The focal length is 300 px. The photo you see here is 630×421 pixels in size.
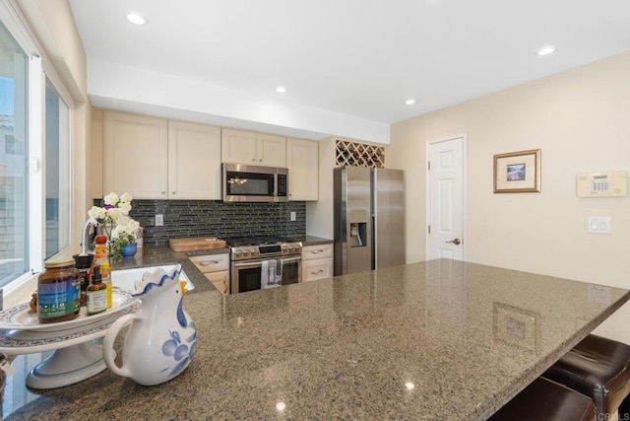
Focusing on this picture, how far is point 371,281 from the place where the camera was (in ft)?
4.93

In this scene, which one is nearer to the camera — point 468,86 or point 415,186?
point 468,86

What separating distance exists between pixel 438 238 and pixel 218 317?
2921mm

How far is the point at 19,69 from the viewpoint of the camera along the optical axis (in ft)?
4.47

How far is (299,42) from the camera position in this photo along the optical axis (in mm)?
2023

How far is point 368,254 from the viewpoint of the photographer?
11.5 ft

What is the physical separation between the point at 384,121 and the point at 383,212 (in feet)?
4.01

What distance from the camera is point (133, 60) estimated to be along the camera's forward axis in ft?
7.45

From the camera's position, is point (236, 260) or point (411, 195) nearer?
point (236, 260)

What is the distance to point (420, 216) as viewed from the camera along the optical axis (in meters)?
3.54

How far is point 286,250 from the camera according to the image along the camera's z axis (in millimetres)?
3154

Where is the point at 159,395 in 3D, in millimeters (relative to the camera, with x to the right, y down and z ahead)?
(-307, 367, 585)

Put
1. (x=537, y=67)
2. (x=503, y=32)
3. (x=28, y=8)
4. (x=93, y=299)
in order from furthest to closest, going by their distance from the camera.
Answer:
(x=537, y=67) → (x=503, y=32) → (x=28, y=8) → (x=93, y=299)

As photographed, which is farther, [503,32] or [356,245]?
[356,245]

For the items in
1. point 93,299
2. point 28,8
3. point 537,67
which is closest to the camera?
point 93,299

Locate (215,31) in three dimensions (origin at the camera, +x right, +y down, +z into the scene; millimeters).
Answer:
(-640, -1148, 1891)

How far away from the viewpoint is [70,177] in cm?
207

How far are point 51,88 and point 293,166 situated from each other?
2.29 m

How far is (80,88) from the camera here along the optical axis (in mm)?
1968

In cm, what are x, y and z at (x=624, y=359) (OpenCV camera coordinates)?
(129, 62, 123)

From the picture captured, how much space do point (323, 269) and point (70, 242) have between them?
7.68 ft

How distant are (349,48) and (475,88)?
1419mm

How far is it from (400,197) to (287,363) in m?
3.20
